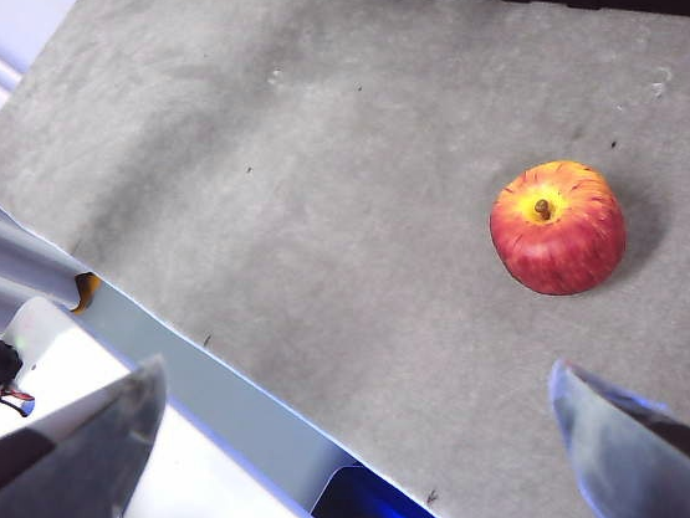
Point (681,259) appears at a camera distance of 315 millimetres.
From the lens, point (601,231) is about 282 millimetres away.
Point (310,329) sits 414 millimetres from the camera.
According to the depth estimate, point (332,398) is 384 millimetres from the camera.
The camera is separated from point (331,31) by 536 millimetres.
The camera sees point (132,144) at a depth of 617 millimetres.
